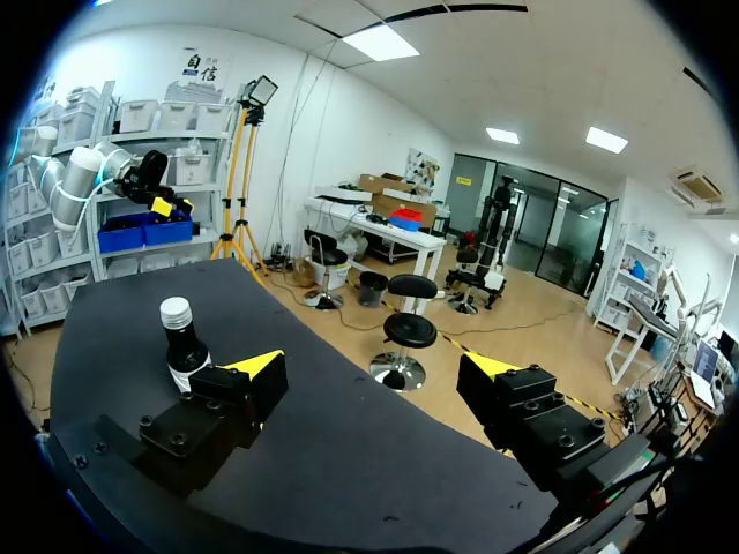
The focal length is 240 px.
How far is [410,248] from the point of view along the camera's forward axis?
133.29 inches

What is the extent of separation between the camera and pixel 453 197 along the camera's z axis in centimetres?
469.7

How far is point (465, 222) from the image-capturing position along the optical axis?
4.66 m

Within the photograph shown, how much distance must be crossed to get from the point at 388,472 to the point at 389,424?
9.2cm

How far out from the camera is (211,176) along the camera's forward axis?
1563mm

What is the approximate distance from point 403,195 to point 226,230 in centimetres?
199.9

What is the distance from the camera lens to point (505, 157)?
382.9 cm

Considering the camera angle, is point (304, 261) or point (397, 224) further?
point (304, 261)

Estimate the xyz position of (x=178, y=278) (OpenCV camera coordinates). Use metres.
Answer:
(-0.636, 0.008, 0.592)

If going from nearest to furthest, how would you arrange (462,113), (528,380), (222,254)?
(528,380) → (222,254) → (462,113)

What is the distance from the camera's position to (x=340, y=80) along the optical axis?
2.10 meters

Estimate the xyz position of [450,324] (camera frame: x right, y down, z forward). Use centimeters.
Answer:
(66.6, 43.4, 206.8)

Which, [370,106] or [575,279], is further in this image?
[575,279]

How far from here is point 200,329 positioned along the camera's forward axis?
0.43 metres

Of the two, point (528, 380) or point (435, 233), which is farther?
point (435, 233)

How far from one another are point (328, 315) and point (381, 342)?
0.49 meters

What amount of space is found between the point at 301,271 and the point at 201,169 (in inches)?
51.53

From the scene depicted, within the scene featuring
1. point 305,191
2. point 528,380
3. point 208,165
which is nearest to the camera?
point 528,380

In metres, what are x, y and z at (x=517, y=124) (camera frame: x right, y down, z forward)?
(1.948, -2.092, 2.436)

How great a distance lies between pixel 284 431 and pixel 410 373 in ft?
4.01

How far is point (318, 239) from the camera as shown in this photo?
1.68 metres

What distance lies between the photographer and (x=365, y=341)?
5.464ft

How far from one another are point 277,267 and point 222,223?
0.85 m
